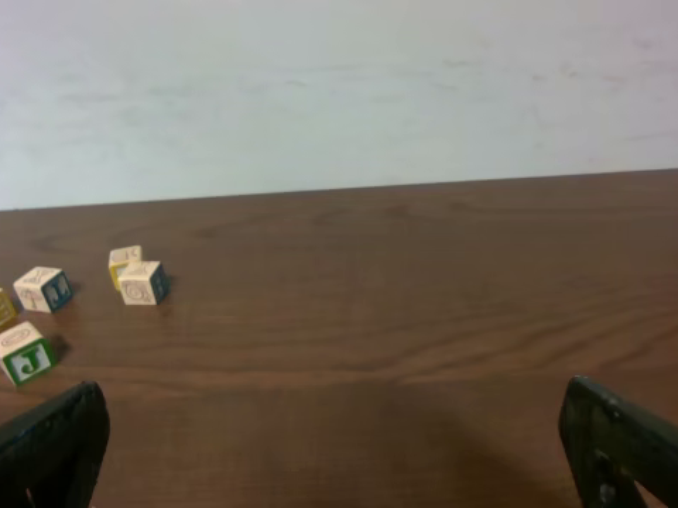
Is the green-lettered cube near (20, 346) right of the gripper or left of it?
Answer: left
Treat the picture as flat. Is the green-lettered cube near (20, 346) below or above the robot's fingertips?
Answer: above
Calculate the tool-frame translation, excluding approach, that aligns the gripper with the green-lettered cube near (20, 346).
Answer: left 22.2 cm / down 12.8 cm
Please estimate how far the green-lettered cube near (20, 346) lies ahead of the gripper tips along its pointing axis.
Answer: about 19.8 cm
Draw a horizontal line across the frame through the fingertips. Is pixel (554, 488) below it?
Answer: yes
